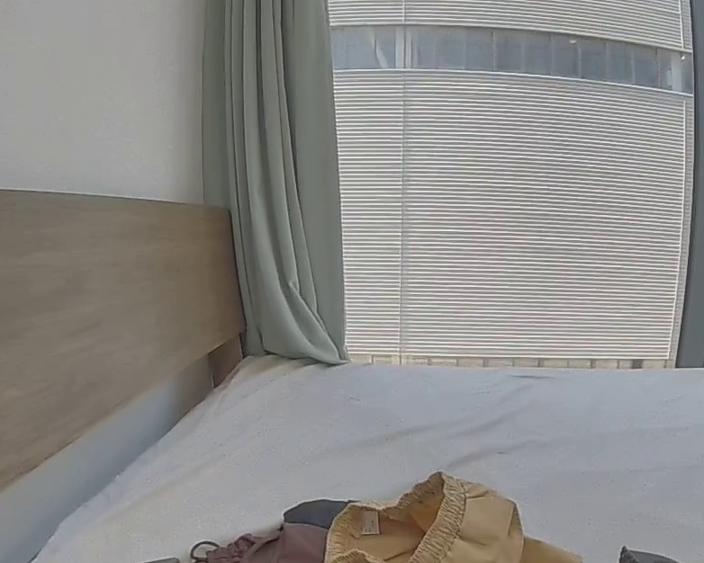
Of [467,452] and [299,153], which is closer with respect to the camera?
[467,452]

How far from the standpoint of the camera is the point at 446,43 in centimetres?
146.3

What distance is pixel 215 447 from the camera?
2.755 ft

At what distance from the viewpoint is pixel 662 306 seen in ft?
4.854

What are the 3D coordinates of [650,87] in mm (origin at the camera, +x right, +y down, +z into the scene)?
(1045, -720, 1422)

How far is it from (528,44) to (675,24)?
613 mm

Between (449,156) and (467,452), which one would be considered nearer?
(467,452)

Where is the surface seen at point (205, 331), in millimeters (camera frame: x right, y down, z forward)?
(-389, 127, 1211)

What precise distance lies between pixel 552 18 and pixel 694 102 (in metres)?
0.609

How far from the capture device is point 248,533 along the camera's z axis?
21.01 inches

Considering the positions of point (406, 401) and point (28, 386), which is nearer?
point (28, 386)

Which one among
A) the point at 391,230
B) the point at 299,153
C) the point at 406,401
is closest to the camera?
the point at 406,401

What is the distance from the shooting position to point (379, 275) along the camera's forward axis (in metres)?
1.533

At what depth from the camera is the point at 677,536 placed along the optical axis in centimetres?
52.3

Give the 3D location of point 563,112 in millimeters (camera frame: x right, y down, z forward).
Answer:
(702, -586, 1454)

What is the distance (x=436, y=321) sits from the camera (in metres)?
1.532

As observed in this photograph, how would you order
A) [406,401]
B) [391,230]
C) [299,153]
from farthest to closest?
1. [391,230]
2. [299,153]
3. [406,401]

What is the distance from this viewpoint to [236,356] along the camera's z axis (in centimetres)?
145.1

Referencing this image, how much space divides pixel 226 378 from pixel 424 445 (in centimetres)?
69.3

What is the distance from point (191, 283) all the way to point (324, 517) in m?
0.747

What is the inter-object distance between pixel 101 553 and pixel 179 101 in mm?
1115

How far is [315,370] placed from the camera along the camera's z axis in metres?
1.358

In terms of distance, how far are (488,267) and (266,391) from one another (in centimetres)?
82.4
